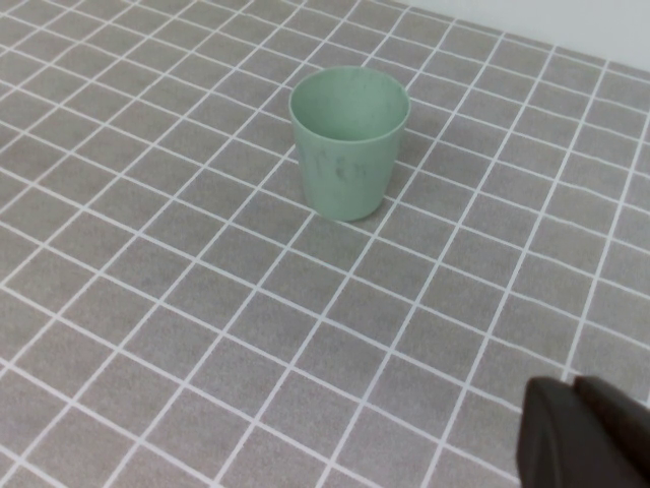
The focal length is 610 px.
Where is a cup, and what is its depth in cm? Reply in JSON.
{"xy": [347, 142], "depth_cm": 37.7}
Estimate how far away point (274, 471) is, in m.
0.34
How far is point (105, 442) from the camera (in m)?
0.34
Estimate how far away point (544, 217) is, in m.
0.47
